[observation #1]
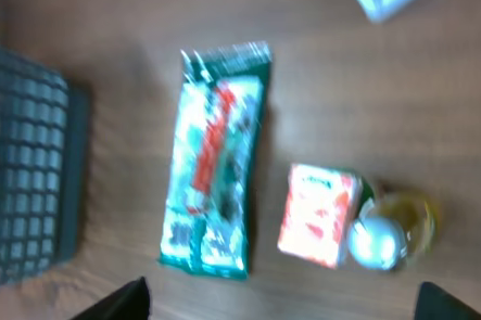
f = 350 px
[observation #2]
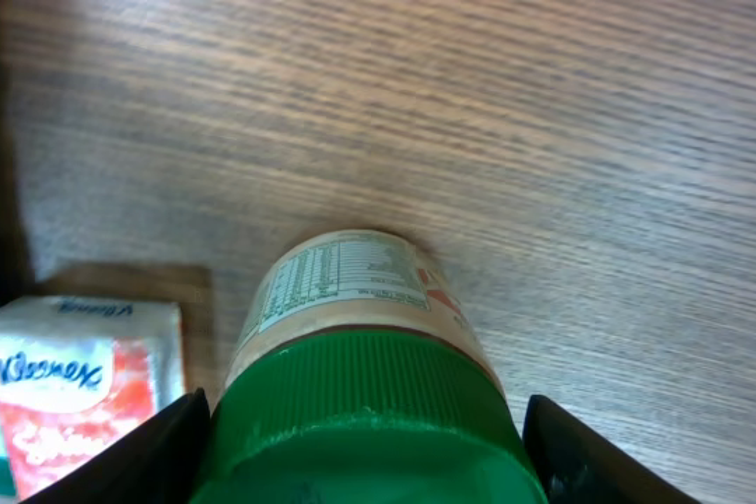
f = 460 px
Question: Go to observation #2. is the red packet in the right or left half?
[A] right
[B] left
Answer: B

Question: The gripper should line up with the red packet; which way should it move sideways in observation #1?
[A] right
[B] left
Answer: A

